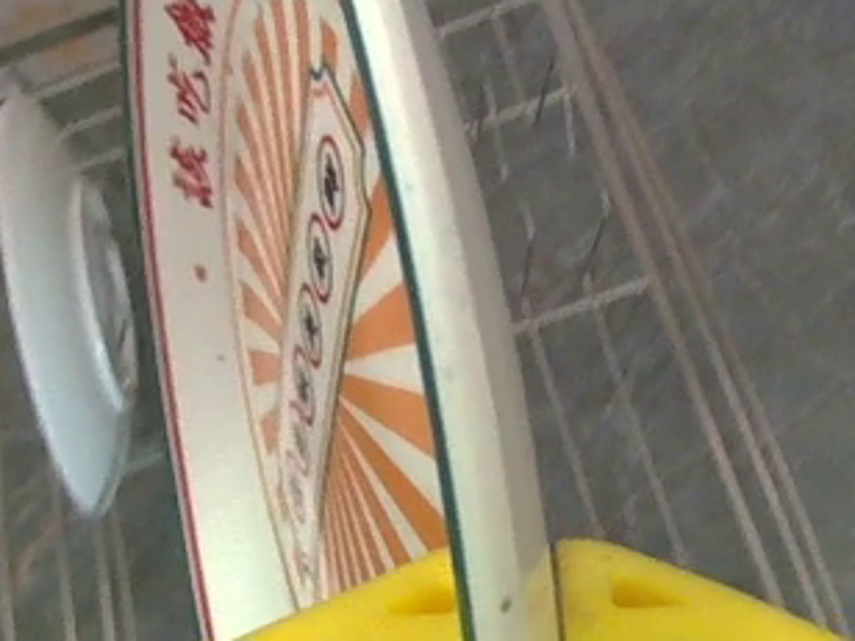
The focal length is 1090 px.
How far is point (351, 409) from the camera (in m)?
0.142
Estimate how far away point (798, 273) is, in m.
0.507
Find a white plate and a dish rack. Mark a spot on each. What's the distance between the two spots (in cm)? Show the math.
White plate: at (56, 245), depth: about 41.3 cm
Dish rack: at (62, 611), depth: about 50.9 cm
Difference in the image plane: about 18.3 cm
Depth difference = 50.9 - 41.3 = 9.6 cm
Straight-line distance = sqrt(difference in the image plane^2 + depth difference^2) = sqrt(18.3^2 + 9.6^2) = 20.7 cm
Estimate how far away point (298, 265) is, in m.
0.153
